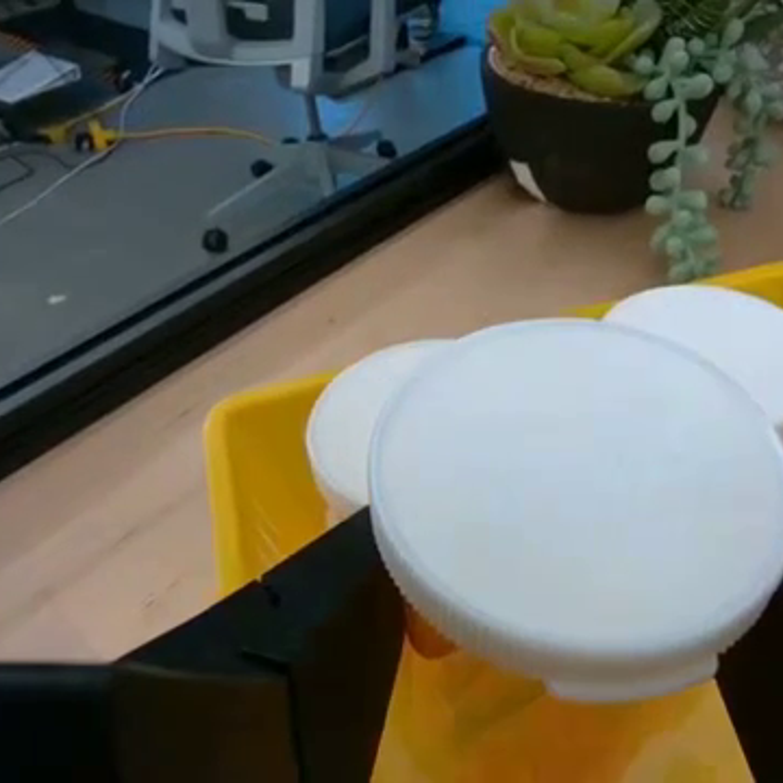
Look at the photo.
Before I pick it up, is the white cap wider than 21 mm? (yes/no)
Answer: yes
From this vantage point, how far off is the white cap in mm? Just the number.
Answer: 68
